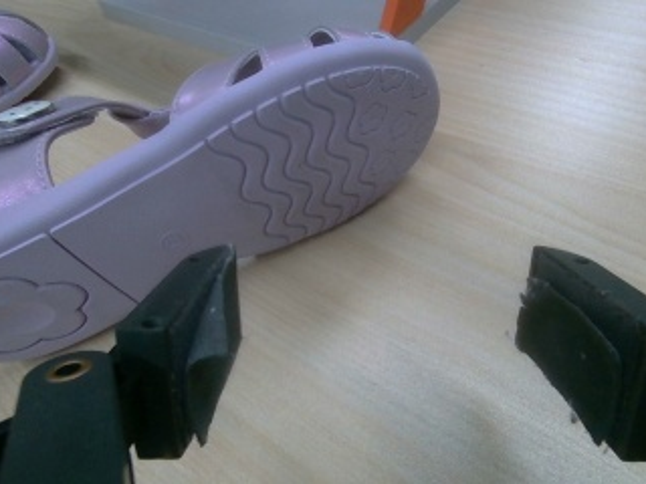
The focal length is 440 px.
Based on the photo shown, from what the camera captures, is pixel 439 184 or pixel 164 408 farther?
pixel 439 184

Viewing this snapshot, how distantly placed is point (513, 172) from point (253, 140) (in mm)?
109

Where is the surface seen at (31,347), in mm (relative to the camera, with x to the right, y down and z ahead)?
(-94, 34, 144)

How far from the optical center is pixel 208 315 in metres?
0.081

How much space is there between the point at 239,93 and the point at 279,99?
1.1 centimetres

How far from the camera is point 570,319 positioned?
7.8 cm

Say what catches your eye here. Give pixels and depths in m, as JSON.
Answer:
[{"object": "tipped sandal", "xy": [247, 172], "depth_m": 0.129}]

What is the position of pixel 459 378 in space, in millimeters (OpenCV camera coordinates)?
(40, 40, 128)

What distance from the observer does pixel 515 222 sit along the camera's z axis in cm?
15.9

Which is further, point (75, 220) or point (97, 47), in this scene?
point (97, 47)

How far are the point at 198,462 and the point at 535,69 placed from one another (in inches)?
8.73

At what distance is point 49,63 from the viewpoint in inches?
10.74

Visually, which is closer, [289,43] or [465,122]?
[289,43]

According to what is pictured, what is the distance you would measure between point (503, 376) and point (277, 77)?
106 millimetres

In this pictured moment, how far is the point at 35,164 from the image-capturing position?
0.408 ft

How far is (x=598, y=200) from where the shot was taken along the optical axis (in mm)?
158

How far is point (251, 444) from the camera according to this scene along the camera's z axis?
12.6cm

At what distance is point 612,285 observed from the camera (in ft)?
0.244
